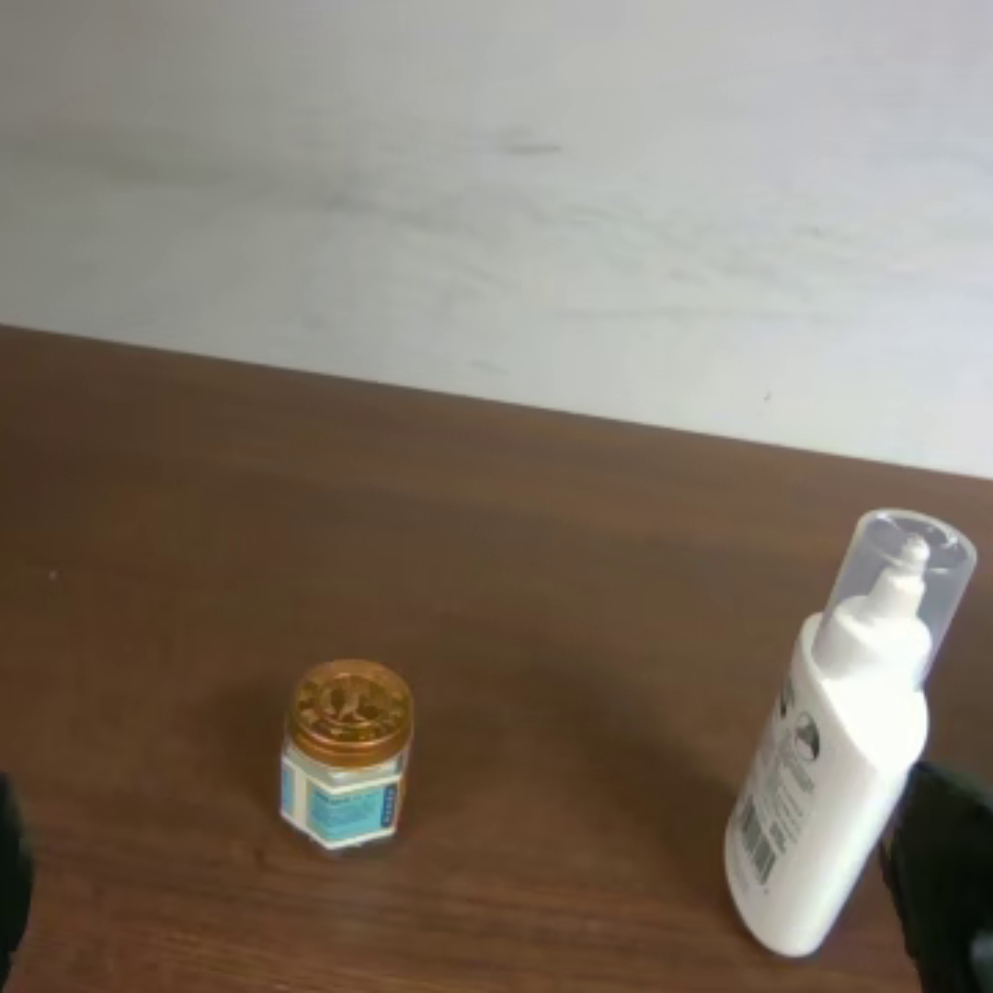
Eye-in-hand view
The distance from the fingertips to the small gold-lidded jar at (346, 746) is eighteen centimetres.
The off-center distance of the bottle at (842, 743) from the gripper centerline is ten centimetres to the right.
